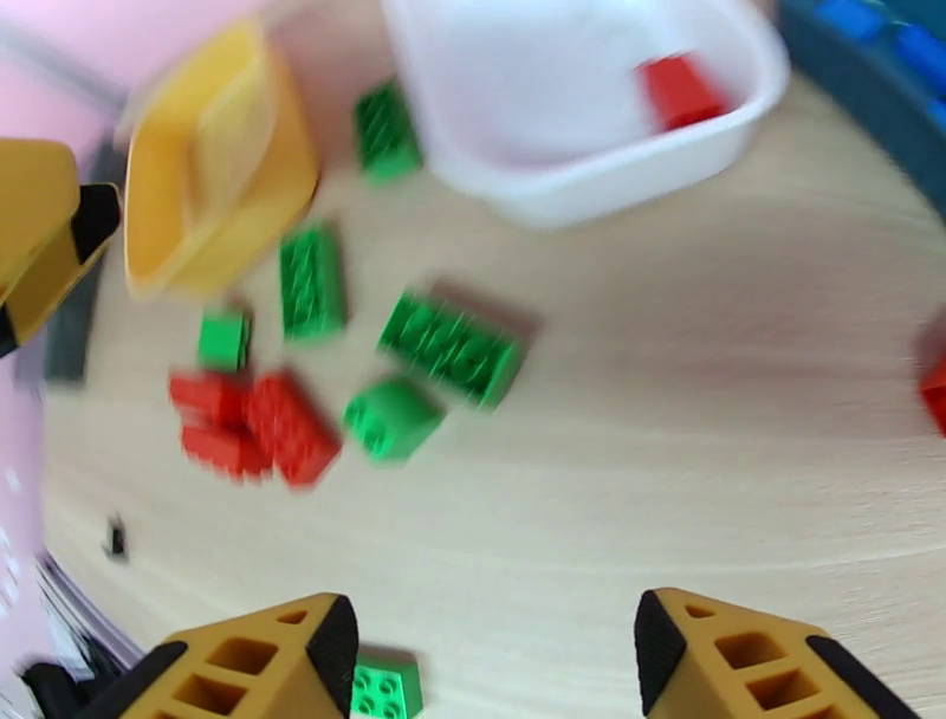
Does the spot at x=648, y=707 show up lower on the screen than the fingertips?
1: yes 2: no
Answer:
1
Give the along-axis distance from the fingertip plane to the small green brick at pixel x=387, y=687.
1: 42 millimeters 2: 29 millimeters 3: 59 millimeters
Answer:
3
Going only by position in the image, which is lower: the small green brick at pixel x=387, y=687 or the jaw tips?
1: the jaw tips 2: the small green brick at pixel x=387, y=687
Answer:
2
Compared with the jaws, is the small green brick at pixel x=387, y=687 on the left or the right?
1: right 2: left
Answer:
2
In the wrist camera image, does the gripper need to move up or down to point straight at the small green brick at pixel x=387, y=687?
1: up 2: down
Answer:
2
